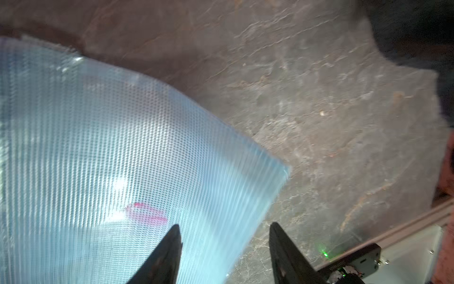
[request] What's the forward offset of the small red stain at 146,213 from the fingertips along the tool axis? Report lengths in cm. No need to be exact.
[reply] ~6 cm
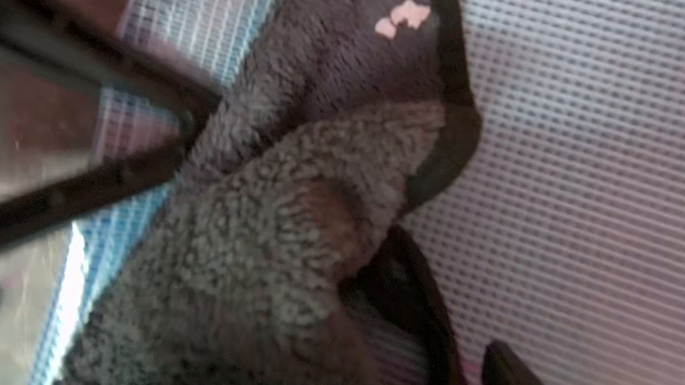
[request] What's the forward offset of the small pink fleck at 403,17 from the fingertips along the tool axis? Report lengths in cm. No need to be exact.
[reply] ~5 cm
